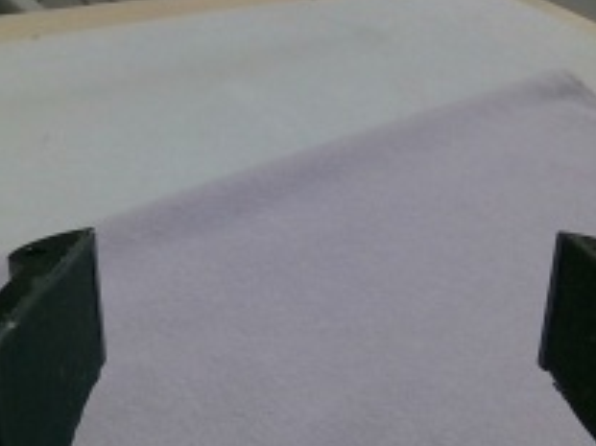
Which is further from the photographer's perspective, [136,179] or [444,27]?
[444,27]

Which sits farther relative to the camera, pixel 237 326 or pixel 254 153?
pixel 254 153

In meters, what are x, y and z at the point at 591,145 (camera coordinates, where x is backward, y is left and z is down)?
(-0.349, -0.159, -0.042)

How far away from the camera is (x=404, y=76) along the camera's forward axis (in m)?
0.37

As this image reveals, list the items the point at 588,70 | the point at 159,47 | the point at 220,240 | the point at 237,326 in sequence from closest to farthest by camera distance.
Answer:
the point at 237,326 < the point at 220,240 < the point at 159,47 < the point at 588,70

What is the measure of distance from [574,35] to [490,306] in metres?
0.34

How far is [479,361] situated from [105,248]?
0.13 meters

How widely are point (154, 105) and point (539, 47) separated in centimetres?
30.0

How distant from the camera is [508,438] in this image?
18.6 cm

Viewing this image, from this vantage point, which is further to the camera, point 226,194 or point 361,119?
point 361,119

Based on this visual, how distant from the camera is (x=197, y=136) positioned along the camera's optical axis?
0.28 metres

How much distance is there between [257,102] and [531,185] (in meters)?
0.14

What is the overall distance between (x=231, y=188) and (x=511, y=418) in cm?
13.3

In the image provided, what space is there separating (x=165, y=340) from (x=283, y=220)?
0.08 m

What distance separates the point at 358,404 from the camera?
0.18 metres

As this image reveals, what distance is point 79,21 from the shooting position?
35.8 centimetres

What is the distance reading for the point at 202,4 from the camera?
416 millimetres

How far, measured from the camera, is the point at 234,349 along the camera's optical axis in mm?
190

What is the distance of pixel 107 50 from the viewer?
12.78 inches

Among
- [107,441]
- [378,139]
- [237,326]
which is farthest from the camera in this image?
[378,139]

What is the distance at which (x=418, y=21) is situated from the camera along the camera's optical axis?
44.8cm

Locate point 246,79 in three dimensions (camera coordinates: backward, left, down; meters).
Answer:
(-0.330, 0.028, -0.076)

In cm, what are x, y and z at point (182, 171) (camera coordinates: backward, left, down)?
(-25.6, 4.8, -2.1)
